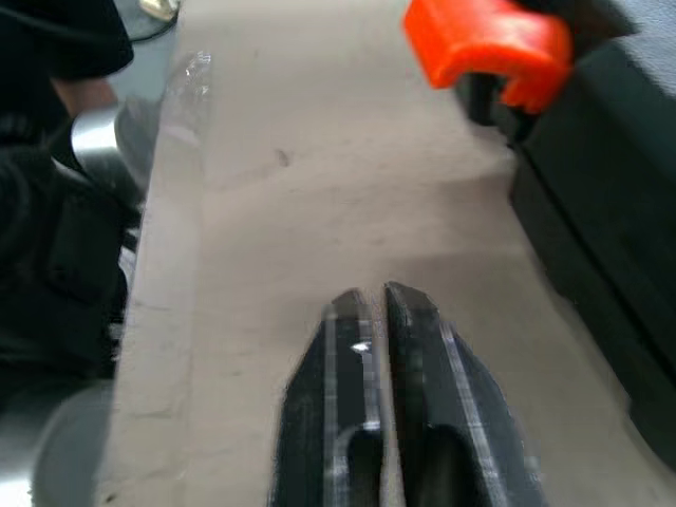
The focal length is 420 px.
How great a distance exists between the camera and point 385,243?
0.440ft

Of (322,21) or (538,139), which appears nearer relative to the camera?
(538,139)

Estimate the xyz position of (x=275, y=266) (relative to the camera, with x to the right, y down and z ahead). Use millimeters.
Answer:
(-18, 4, 135)

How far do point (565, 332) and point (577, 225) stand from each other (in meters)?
0.032

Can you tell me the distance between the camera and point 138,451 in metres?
0.112

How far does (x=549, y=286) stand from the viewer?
0.396ft

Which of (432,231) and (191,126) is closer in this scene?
(432,231)

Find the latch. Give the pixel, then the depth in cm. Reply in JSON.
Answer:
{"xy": [488, 47], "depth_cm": 9.0}

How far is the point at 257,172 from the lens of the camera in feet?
0.507

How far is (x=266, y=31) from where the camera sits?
0.194 meters

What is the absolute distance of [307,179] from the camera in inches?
5.92

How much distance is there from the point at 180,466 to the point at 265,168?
100 mm

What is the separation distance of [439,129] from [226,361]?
11.1 cm

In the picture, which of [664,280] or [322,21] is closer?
[664,280]

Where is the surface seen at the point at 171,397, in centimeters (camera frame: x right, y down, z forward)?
(-4.5, 4.1, 11.8)

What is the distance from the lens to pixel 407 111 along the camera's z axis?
16.1 centimetres

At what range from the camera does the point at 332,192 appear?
146 mm

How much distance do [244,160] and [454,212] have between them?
80 mm
